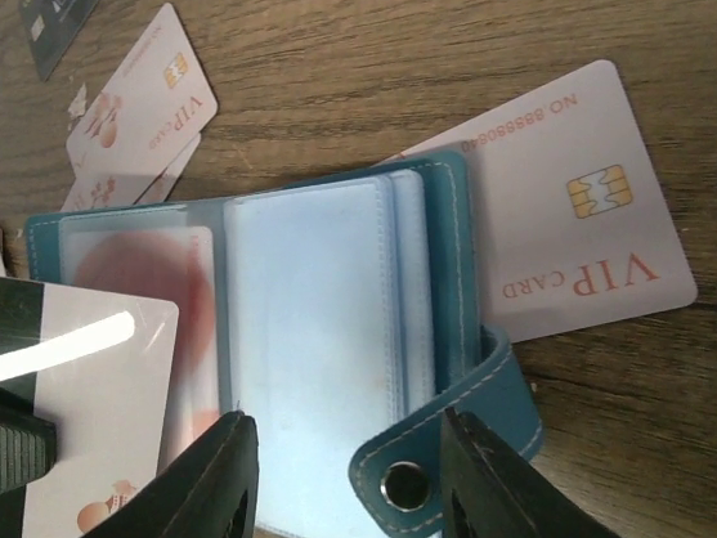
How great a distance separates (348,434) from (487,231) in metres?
0.06

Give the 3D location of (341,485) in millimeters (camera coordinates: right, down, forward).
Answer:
(-4, 55, 128)

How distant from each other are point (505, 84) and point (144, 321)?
0.383ft

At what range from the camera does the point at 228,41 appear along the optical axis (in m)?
0.17

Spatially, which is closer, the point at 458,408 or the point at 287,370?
the point at 458,408

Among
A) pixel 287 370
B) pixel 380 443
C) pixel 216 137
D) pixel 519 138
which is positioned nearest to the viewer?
pixel 380 443

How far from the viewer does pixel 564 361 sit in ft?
0.37

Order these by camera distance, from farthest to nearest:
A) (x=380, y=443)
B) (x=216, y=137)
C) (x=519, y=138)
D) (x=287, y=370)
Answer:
(x=216, y=137) → (x=287, y=370) → (x=519, y=138) → (x=380, y=443)

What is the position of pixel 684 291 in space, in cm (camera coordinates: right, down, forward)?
(6.4, 0.4, 10.0)

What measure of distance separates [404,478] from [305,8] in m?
0.13

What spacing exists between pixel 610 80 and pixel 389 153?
5.4 centimetres

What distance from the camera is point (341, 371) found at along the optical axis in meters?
0.13

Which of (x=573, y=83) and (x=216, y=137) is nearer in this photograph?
(x=573, y=83)

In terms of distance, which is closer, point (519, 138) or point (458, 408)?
point (458, 408)

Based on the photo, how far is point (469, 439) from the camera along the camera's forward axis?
8.2 cm

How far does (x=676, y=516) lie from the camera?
10.2 centimetres

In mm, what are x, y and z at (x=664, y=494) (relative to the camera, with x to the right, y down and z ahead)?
(62, 45, 103)

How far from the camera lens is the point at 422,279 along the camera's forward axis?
11.7 cm

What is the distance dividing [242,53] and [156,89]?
1.77 inches

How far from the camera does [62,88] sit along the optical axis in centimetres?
22.6

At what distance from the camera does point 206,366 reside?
0.15 metres

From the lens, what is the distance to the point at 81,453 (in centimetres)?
14.9
